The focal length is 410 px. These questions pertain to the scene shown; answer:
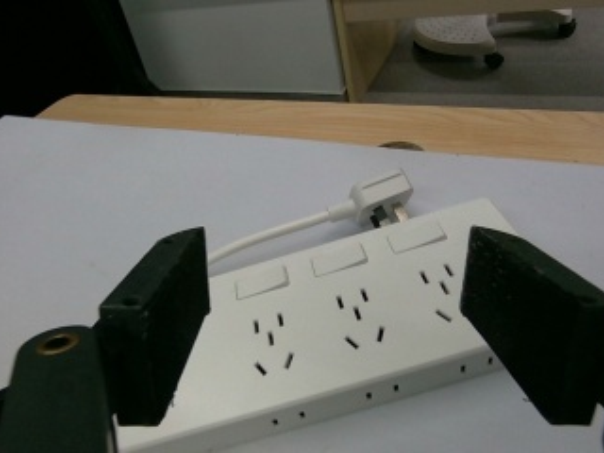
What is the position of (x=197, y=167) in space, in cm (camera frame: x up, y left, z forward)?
(5.4, 9.5, 37.2)

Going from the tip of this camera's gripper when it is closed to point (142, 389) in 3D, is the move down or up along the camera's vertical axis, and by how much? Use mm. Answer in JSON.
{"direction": "down", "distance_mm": 21}

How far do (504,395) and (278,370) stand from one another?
102 mm

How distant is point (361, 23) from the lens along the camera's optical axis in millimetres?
1486

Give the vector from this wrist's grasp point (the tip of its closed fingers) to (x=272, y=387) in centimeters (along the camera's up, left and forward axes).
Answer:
(-6.6, 2.1, 7.1)

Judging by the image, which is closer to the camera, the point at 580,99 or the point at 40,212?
the point at 40,212

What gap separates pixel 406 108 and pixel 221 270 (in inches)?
9.78

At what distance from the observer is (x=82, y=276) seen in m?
0.301

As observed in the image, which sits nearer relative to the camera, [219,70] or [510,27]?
[219,70]

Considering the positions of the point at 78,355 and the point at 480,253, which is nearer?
the point at 78,355

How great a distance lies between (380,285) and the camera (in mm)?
207

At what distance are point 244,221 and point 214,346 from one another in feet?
0.387

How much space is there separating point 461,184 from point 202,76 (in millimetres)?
1563

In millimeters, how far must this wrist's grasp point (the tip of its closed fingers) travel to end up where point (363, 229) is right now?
165

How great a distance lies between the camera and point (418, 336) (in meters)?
0.184

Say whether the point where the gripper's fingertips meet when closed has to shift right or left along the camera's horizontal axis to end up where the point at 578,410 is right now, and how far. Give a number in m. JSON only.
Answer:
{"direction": "right", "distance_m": 0.040}

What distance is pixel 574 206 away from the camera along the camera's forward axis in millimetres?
247

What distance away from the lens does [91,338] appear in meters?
0.065

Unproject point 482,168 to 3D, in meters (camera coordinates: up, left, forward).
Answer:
(0.040, -0.126, 0.288)

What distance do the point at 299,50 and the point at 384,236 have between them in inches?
53.95

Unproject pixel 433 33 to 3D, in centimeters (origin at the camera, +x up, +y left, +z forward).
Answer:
(78.4, -53.2, 165.6)

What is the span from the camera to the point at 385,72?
1.737 meters

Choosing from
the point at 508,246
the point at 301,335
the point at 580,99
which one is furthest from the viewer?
the point at 580,99

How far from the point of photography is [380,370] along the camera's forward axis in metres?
0.177

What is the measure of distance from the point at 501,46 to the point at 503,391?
1.858 meters

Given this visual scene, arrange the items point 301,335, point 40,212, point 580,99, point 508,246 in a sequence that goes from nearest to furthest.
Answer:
point 508,246 < point 301,335 < point 40,212 < point 580,99

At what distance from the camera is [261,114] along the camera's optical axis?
46.0cm
